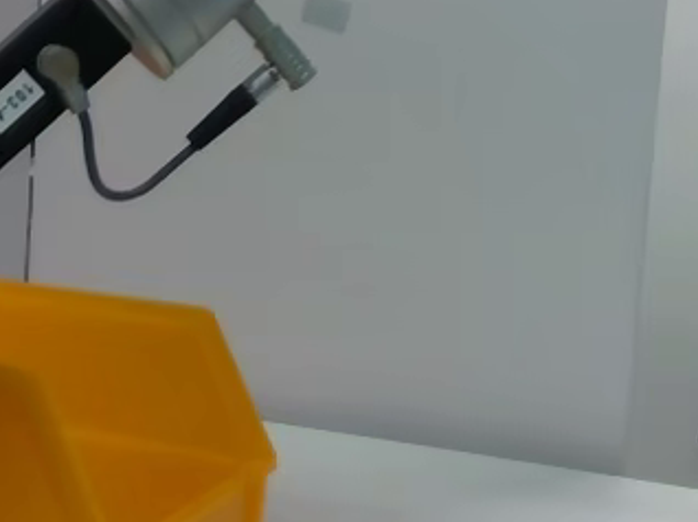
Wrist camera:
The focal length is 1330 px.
Question: So how far away from us is the spot at (121, 378) in this picture? (in cm)
Answer: 56.8

Question: For this image, determine the depth of the spot at (532, 1). (in cm)
Answer: 80.4

Question: What is the distance between the camera and the spot at (696, 518)? (in cm)
Answer: 71.8

Question: Tell me how far into the scene the spot at (435, 216) sits, measured from the camera. (in cm)
Answer: 83.2

Question: Find the depth of the spot at (119, 176). (in cm)
Answer: 87.0

Question: Could you check if the spot at (301, 428) is closer to the camera than 200 centimeters? Write 1 for yes and 0 for no.
Answer: 1

Question: How far into the scene is the spot at (514, 7), counting from the camera? (in cm)
Answer: 80.7

